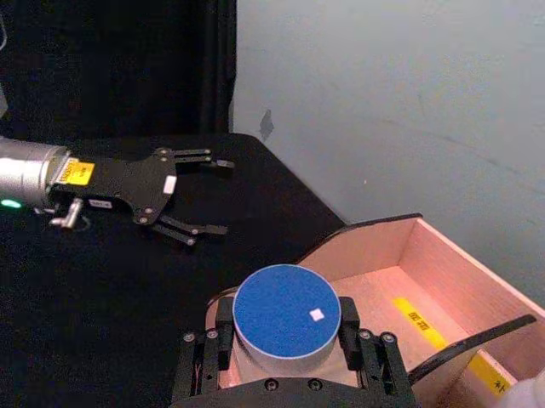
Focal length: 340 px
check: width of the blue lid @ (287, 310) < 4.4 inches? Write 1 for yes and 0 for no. 1
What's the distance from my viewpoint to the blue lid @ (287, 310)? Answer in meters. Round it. 0.14 meters.
